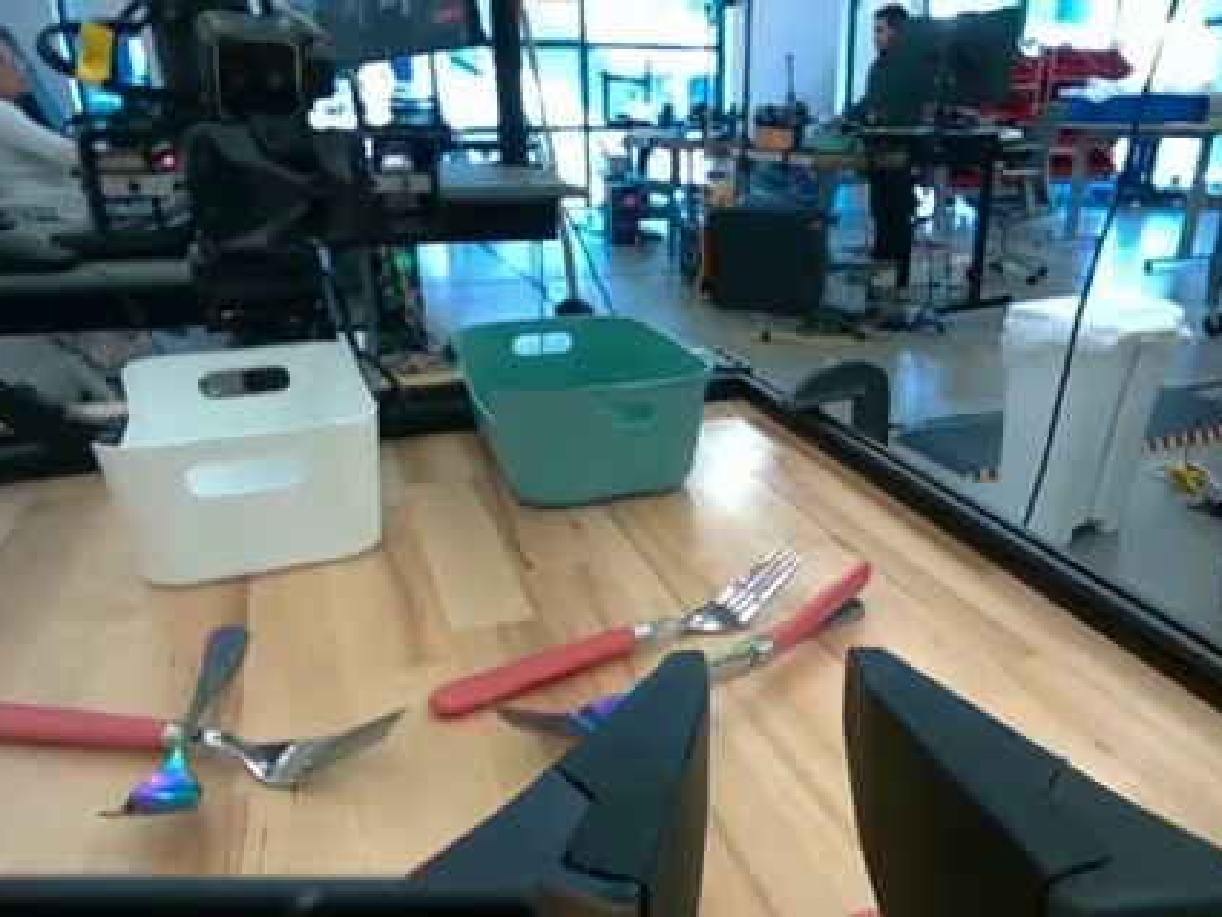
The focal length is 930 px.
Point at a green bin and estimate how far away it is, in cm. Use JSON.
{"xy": [599, 426], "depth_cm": 56.5}
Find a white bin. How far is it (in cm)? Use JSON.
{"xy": [240, 472], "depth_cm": 47.5}
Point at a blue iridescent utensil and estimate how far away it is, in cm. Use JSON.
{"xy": [165, 794], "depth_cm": 32.0}
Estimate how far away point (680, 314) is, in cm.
473.5
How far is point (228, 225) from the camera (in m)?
0.48
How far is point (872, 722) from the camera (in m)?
0.09
